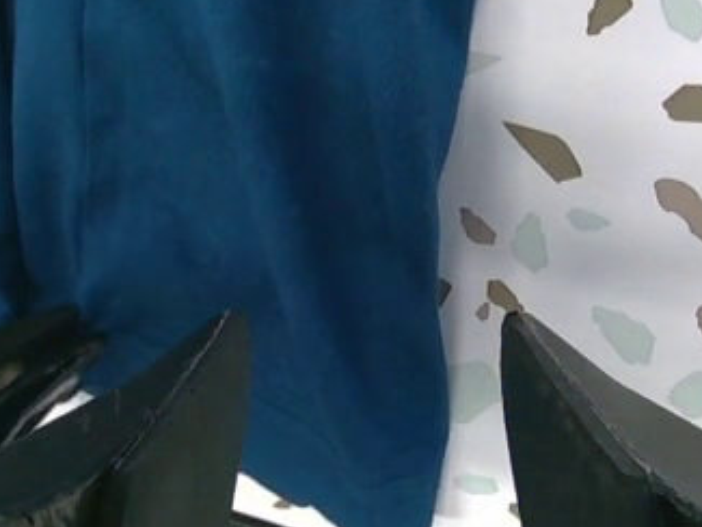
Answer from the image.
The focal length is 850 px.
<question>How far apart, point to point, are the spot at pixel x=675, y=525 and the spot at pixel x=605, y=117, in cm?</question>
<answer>Approximately 11.5 cm.</answer>
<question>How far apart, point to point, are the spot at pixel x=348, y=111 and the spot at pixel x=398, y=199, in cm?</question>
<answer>Approximately 2.2 cm.</answer>
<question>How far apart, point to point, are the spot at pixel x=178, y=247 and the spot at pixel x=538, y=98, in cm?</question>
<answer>Approximately 10.0 cm.</answer>
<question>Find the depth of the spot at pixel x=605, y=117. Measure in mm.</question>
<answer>Approximately 164 mm.</answer>
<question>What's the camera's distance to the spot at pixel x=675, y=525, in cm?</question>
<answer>Approximately 6.3 cm.</answer>
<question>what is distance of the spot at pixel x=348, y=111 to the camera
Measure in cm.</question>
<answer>Approximately 18.3 cm.</answer>
